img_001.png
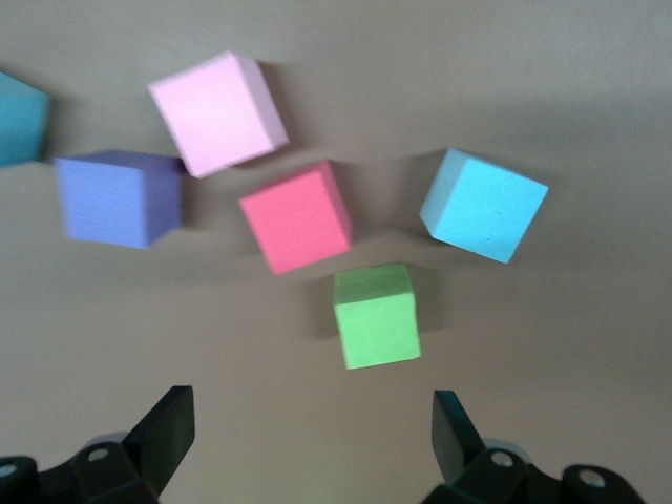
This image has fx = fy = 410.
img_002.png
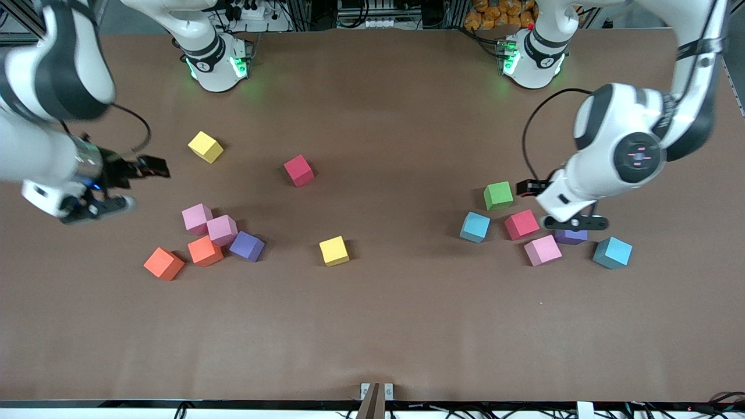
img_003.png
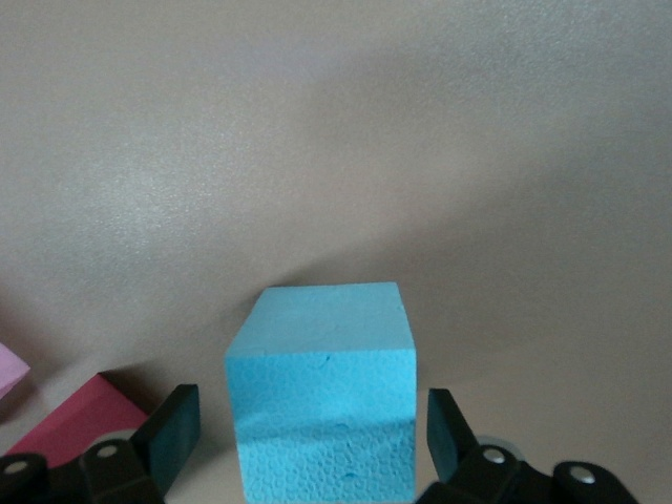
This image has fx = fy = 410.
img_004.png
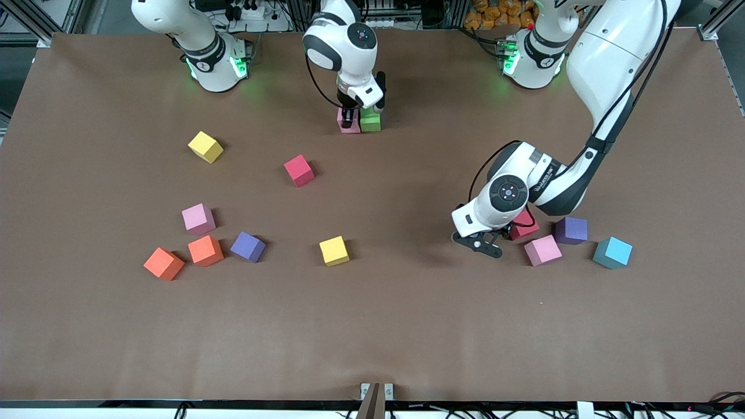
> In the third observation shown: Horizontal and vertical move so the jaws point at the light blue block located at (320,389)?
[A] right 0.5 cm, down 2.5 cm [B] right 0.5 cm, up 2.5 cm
B
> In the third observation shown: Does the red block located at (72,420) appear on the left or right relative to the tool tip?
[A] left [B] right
A
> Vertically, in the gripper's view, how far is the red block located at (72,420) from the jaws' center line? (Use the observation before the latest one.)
down 0.9 cm
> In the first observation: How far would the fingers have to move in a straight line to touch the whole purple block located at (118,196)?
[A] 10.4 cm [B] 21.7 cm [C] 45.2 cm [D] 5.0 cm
B
